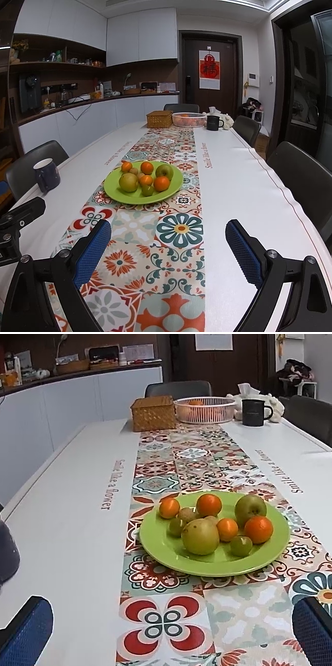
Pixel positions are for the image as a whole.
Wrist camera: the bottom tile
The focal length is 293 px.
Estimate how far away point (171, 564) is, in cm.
35.8
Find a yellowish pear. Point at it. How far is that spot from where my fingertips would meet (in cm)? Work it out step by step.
Where the fingertips would meet: pixel (171, 592), depth ≈ 13.1 cm
Yellowish pear: pixel (200, 536), depth ≈ 37.1 cm
Forward = object depth - fingertip depth = 37.1 - 13.1 = 24.0 cm
Right of the fingertips ≈ 3.6 cm
Down from the fingertips ≈ -1.0 cm
Distance = √(forward² + right² + down²) = √(24.0² + 3.6² + (-1.0)²) = 24.3 cm
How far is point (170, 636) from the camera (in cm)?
28.9
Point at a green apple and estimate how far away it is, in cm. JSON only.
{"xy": [249, 507], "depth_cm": 42.3}
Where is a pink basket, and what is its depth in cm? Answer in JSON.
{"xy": [205, 410], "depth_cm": 104.5}
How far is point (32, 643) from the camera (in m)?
0.091
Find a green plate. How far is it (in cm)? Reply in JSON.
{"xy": [264, 562], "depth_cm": 34.8}
